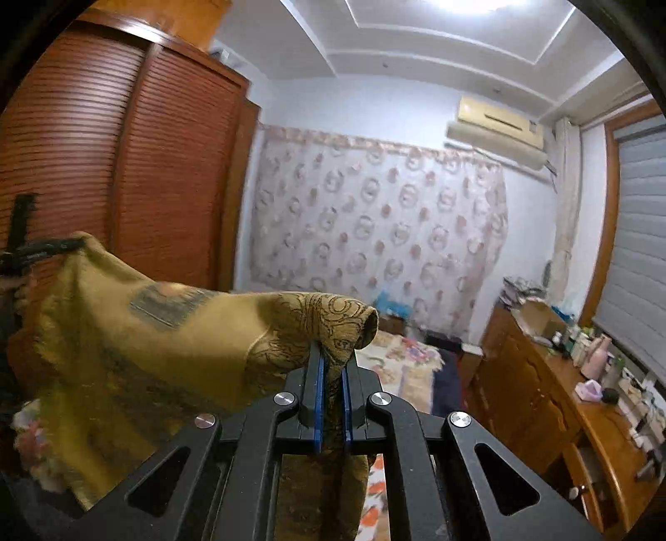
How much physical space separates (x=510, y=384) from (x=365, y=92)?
2.593m

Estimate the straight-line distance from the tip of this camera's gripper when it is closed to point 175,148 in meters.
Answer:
1.239

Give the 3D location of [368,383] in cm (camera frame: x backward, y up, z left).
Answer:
(-8.3, -3.4, -1.3)

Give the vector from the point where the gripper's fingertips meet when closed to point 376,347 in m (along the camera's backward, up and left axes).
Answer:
(-1.234, -0.307, -0.243)

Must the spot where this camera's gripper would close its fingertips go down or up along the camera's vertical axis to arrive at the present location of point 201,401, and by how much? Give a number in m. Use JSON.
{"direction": "down", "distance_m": 0.021}

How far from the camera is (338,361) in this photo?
95mm

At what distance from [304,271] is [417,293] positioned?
1028 millimetres

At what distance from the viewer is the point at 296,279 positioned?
7.927ft

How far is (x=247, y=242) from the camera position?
8.172 ft

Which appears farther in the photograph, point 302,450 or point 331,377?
point 331,377

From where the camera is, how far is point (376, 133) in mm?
1926

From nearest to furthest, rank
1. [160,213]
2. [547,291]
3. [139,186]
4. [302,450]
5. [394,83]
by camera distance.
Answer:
1. [302,450]
2. [139,186]
3. [160,213]
4. [547,291]
5. [394,83]

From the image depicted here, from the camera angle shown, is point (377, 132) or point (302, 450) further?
point (377, 132)

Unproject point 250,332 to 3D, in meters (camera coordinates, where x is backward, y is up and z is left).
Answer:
(-0.115, -0.023, 0.037)

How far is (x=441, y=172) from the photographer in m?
1.851

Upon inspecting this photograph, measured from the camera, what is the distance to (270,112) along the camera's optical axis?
2.121 m

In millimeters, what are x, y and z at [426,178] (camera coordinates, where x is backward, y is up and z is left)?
(-1902, 870, -785)

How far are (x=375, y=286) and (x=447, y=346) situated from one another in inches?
32.31

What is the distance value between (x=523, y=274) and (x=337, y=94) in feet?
7.704

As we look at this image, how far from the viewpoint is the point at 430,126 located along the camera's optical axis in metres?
1.778

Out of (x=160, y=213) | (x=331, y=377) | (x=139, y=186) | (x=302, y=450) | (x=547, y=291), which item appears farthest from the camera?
(x=547, y=291)

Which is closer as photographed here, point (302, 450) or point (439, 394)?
point (302, 450)

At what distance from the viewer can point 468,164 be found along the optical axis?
1758mm

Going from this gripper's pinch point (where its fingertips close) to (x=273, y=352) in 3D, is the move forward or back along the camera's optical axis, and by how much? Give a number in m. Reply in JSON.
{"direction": "back", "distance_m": 0.023}

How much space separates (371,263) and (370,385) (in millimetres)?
2151

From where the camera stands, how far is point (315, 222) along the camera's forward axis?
2250 mm

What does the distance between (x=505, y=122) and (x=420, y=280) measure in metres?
1.621
